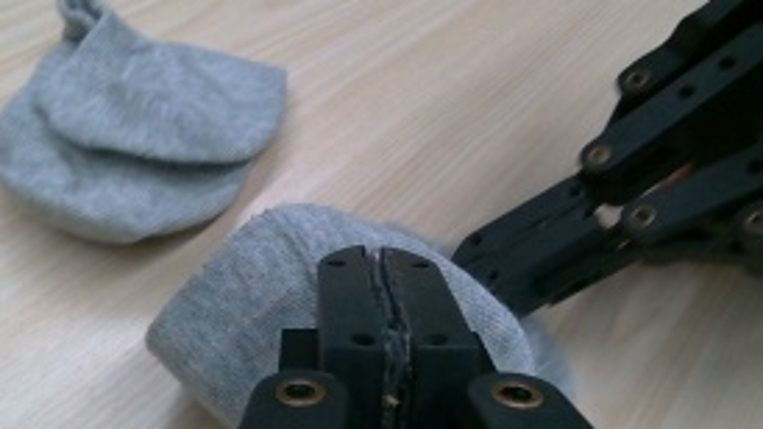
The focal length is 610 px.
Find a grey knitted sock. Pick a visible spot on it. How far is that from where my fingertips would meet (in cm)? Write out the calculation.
Where the fingertips would meet: pixel (374, 310), depth ≈ 11.4 cm
Grey knitted sock: pixel (137, 123), depth ≈ 17.0 cm
Ahead = object depth - fingertip depth = 17.0 - 11.4 = 5.6 cm
Right of the fingertips ≈ -6.2 cm
Down from the fingertips ≈ -4.9 cm
Total distance = √(ahead² + right² + down²) = √(5.6² + (-6.2)² + (-4.9)²) = 9.7 cm
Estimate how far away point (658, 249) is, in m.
0.143
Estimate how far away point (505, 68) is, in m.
0.250
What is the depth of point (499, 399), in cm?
6.9
